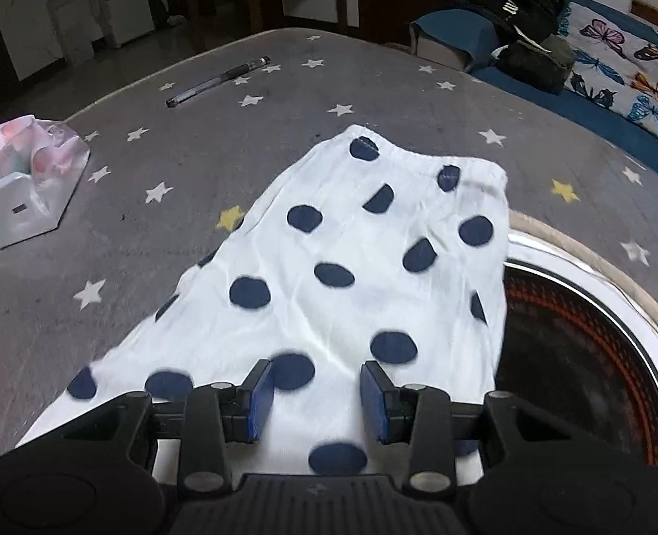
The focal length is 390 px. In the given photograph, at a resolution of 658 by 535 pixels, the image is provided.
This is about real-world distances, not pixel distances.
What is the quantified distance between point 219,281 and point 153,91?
38.0cm

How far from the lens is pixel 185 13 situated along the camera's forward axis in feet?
11.186

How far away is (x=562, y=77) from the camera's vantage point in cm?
108.2

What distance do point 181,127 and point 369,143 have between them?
0.211m

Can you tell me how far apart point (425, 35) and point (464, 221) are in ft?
3.932

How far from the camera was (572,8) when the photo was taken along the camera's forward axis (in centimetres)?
112.5

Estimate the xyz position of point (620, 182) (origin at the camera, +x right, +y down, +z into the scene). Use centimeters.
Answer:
(26.5, -7.8, 27.1)

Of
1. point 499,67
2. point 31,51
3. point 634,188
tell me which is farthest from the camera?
point 31,51

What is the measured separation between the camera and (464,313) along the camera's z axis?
0.180m

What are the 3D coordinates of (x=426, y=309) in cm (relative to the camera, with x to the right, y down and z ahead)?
(4.9, 2.1, 18.8)

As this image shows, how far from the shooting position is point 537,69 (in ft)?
3.475

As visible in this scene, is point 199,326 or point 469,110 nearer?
point 199,326

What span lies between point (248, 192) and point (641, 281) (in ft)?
0.948

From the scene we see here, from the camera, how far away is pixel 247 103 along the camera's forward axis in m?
0.371

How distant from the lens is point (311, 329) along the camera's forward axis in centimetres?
18.2

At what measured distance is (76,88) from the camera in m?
2.672

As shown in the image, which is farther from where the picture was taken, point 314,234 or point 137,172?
point 137,172

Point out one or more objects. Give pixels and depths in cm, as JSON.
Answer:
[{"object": "pen", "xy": [218, 82], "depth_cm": 41.6}, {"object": "pink-white bag", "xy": [10, 187], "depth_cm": 22.2}]
